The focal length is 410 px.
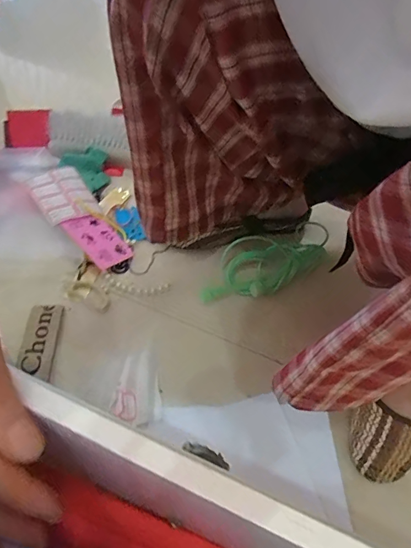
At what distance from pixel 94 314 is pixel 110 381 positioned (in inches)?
4.08

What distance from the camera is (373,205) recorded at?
255mm

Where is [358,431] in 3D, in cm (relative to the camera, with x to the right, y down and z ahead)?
(17.0, 17.5, 44.5)

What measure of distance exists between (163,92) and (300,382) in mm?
266

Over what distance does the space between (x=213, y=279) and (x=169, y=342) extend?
11.5 centimetres

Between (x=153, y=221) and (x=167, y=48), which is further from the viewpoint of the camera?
(x=153, y=221)

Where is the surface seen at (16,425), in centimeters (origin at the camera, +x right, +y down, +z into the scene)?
(-8.1, 6.5, 17.4)

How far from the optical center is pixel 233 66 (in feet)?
0.959

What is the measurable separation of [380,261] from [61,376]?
372mm

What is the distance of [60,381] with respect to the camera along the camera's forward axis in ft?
1.560

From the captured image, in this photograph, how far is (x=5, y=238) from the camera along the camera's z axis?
1.927 feet

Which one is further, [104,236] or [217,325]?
[104,236]

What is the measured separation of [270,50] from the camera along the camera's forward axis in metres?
0.295

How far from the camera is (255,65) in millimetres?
299

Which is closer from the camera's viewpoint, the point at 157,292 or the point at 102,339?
the point at 102,339

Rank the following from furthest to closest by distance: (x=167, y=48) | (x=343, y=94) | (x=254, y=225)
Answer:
(x=254, y=225)
(x=167, y=48)
(x=343, y=94)

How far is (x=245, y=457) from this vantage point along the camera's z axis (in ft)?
1.480

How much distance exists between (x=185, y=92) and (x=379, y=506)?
450mm

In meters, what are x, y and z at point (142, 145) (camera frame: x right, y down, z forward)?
(-0.062, -0.126, 0.403)

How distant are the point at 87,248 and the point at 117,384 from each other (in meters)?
0.214

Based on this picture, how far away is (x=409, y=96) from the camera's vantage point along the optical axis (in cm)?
17.9

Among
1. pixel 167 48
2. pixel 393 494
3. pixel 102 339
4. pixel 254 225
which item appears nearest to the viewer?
pixel 167 48

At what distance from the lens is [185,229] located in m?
0.511
